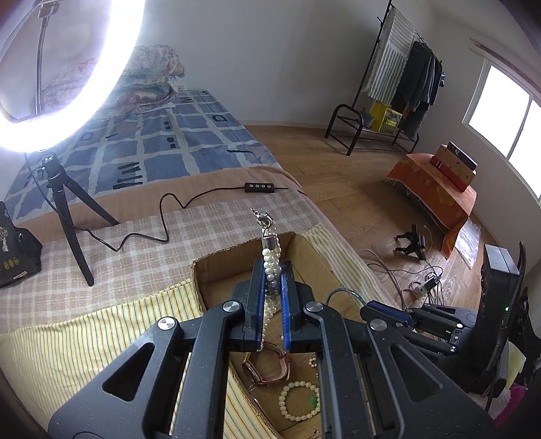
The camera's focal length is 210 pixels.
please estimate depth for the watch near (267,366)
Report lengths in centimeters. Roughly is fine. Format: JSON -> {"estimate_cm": 21}
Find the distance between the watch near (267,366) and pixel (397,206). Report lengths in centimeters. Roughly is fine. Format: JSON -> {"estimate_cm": 137}
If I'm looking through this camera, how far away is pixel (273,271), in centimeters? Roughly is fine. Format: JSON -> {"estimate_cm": 11}
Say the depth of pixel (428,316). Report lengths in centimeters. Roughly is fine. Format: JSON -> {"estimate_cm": 14}
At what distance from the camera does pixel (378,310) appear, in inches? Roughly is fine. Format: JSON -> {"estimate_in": 7}
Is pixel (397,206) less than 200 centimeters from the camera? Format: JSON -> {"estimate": true}
